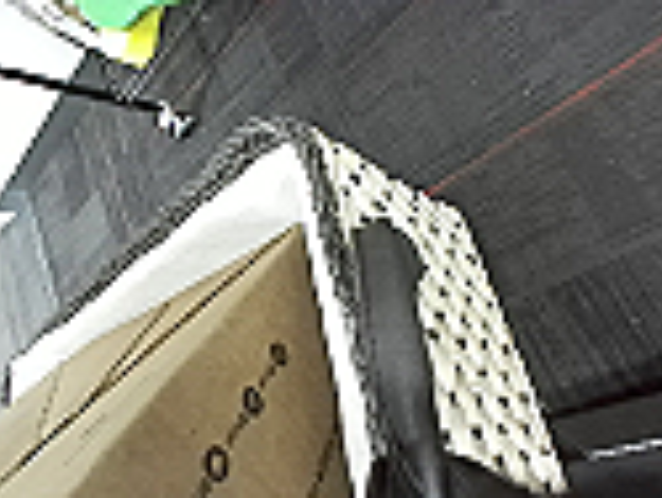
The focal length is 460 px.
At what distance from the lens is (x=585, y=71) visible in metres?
0.700

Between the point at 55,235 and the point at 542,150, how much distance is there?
1.789 metres

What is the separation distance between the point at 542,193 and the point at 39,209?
193.1 cm

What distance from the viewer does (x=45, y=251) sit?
1897 mm

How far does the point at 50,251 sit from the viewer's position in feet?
6.104

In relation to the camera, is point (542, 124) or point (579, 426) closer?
point (579, 426)

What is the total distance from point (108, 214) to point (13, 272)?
34.58 inches

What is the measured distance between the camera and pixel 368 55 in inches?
36.87

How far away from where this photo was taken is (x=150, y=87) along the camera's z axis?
1.411m

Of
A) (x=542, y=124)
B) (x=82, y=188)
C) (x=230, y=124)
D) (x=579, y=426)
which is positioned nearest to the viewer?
(x=579, y=426)

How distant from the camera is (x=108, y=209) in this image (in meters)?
1.576

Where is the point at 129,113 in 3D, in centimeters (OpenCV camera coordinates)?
(-63.4, -42.6, 148.4)

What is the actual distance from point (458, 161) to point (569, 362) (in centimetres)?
38.6

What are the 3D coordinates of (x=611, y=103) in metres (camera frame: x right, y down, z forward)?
(0.421, -0.218, 0.677)

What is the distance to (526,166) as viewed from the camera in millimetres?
756

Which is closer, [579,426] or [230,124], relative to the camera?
[579,426]

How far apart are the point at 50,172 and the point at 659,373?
6.673ft

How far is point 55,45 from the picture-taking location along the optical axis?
1386mm

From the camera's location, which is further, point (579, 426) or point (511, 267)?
point (511, 267)

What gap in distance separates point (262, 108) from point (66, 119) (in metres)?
0.966

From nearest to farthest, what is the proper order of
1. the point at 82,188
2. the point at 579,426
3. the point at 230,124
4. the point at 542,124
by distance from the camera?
the point at 579,426 < the point at 542,124 < the point at 230,124 < the point at 82,188

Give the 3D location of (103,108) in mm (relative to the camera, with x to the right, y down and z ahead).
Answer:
(-763, -471, 1581)

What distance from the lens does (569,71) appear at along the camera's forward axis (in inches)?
28.05
